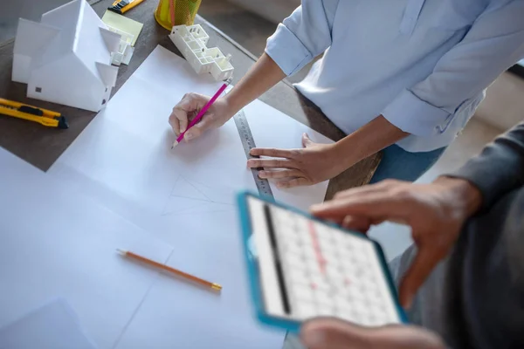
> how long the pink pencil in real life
0.17 metres
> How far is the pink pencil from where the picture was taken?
1.24 metres
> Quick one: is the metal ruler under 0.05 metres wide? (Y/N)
Y
